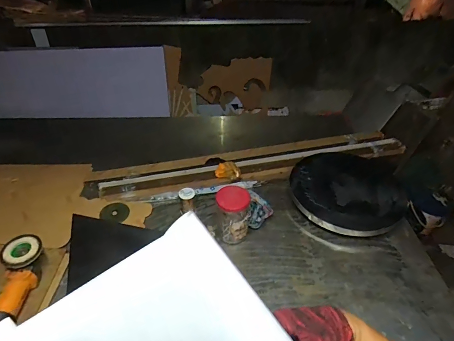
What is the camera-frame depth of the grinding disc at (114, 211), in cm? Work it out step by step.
Edge pixels: (99, 212), (129, 212)
Real size across the view ~ 10.3 cm
Apparent size = 129 - 99 = 30 px
Focal length ~ 310 px
Depth = focal length * real size / apparent size = 310 * 10.3 / 30 = 106.4 cm
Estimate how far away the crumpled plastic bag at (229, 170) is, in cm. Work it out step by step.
Edge pixels: (214, 171), (240, 171)
Real size across the view ~ 9.9 cm
Apparent size = 240 - 214 = 26 px
Depth = focal length * real size / apparent size = 310 * 9.9 / 26 = 118.0 cm
